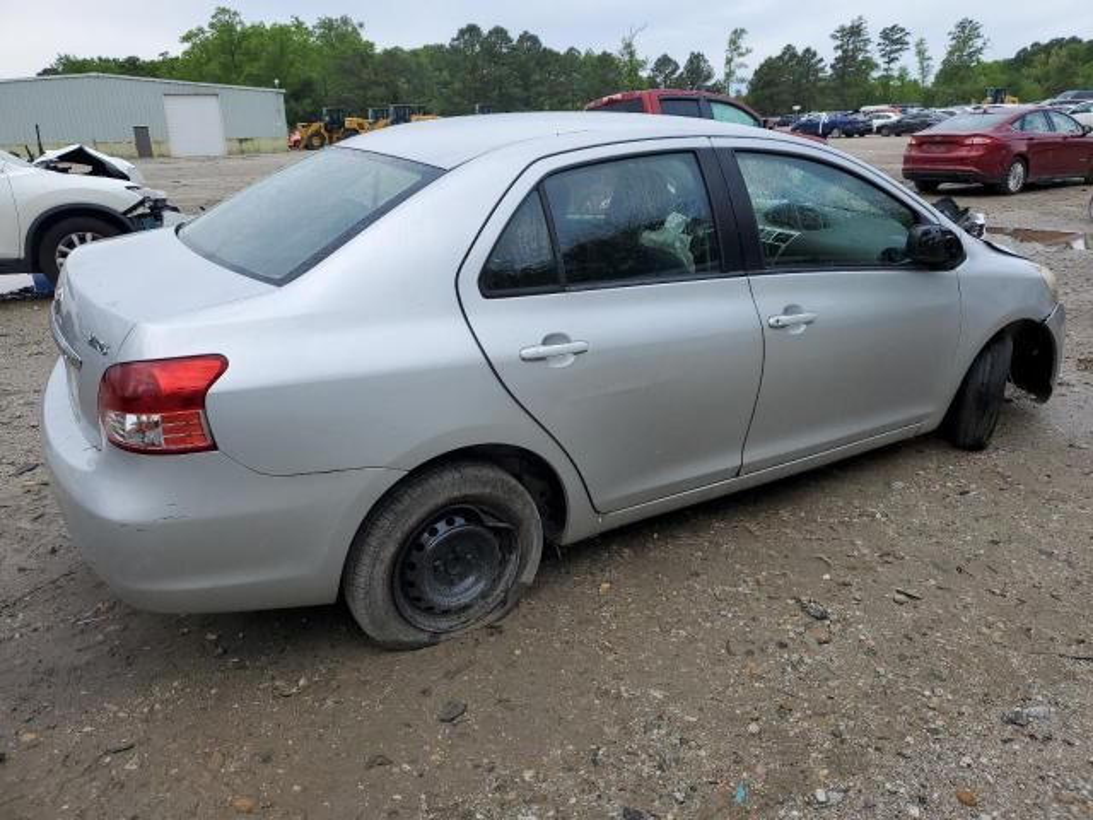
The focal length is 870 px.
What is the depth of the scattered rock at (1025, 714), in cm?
256.4
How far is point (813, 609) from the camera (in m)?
3.061
